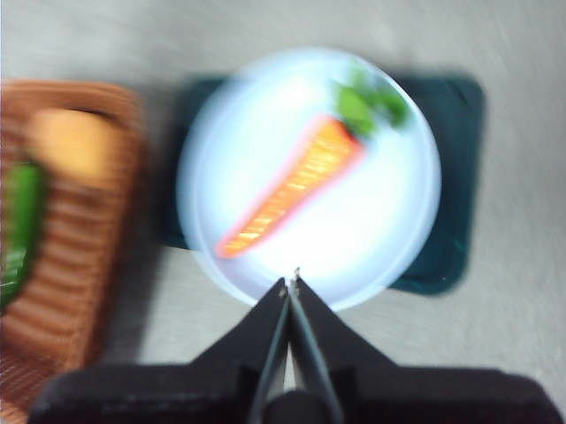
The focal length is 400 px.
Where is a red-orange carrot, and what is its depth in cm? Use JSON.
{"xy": [332, 149], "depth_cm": 28.0}
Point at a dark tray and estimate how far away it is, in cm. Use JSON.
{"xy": [448, 99], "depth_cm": 29.3}
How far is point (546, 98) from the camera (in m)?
0.274
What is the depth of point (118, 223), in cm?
32.5
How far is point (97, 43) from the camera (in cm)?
44.1
